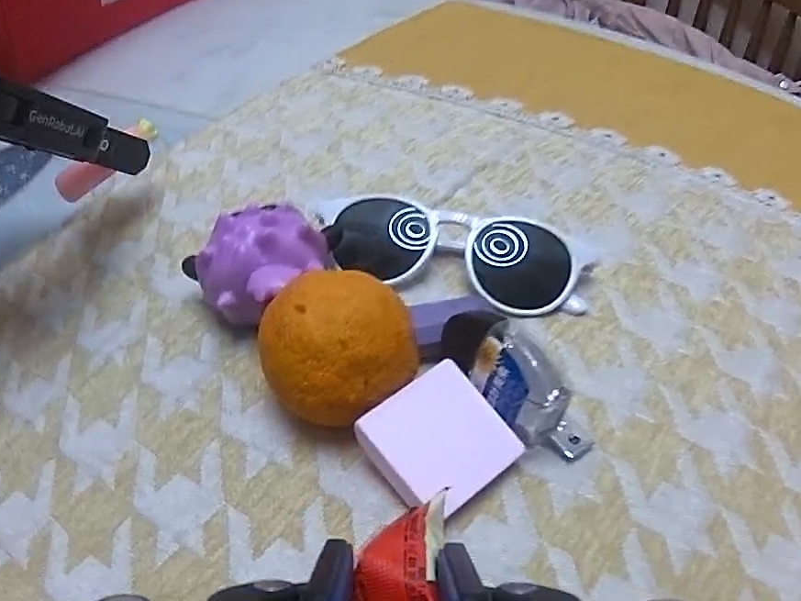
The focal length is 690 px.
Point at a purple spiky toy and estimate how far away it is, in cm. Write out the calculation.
Pixel: (257, 259)
Edge pixels: (203, 296), (308, 220)
Size in pixels = sqrt((308 - 203)**2 + (296 - 220)**2) = 130 px
Physical size ~ 5.1 cm
Distance from the camera = focal length * physical size / size in pixels = 690 * 5.1 / 130 = 27.1 cm
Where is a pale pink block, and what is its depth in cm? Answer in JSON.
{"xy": [440, 438], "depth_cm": 22.4}
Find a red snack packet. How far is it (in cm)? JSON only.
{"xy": [396, 589], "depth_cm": 13.4}
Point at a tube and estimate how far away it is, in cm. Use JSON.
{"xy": [80, 183], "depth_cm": 28.7}
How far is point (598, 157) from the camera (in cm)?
36.9
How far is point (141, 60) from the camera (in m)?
0.50
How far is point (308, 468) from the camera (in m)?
0.24
